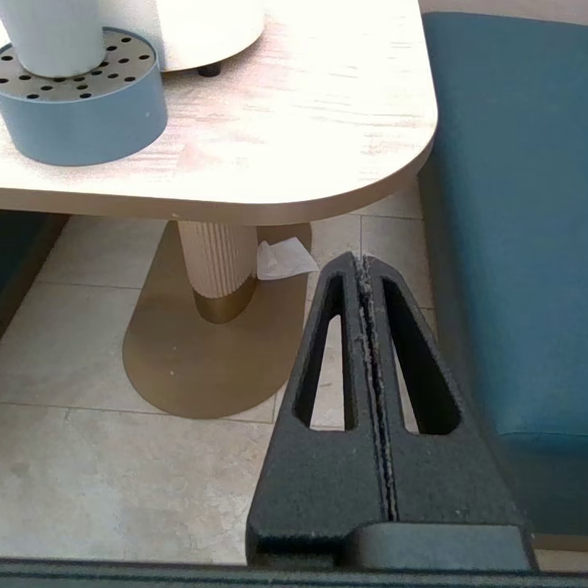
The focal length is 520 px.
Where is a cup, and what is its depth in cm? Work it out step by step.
Pixel: (46, 36)
Opposite edges: (10, 39), (103, 39)
Span in pixels = 103 - 10 = 93 px
Real span ≈ 6.0 cm
Distance from the camera = focal length · real span / span in pixels = 520 · 6.0 / 93 = 33.5 cm
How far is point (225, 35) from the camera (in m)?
0.47
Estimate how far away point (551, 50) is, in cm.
116.4
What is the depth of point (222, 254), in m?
1.05
